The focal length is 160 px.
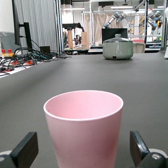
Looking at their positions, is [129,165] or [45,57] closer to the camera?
[129,165]

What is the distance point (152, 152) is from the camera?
0.11 m

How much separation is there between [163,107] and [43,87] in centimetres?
36.6

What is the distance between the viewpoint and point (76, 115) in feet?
0.61

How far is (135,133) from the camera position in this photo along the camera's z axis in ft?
0.46

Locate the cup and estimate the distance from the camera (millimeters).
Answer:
(84, 131), 122 millimeters

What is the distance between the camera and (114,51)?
3.897 feet

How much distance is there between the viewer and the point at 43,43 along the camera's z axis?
118.89 inches

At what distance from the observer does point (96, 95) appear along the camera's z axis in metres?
0.18

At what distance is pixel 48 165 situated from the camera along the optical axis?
18.9 cm

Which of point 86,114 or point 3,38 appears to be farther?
point 3,38

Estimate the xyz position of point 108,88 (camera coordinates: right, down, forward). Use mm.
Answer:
(74, 14, 476)

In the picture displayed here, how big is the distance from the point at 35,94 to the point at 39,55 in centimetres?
105.1

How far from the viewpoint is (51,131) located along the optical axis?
5.57 inches

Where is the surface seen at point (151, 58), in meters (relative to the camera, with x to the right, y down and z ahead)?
(0.526, -0.197, 1.201)

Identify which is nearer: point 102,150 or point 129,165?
point 102,150

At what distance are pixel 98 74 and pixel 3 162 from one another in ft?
2.00

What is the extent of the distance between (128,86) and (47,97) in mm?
248
